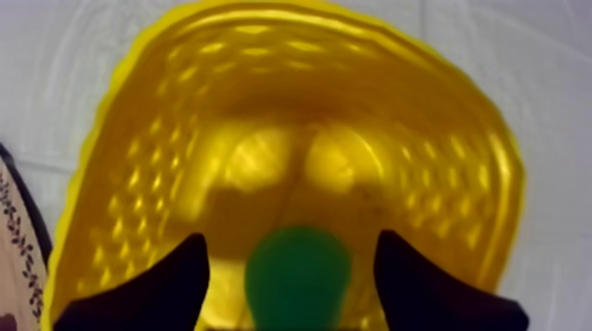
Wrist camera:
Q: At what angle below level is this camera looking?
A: Approx. 86 degrees
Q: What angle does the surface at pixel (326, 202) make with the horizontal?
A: Approx. 1 degree
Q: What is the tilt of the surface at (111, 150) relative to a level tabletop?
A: Approx. 90 degrees
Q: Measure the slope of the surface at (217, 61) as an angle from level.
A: Approx. 81 degrees
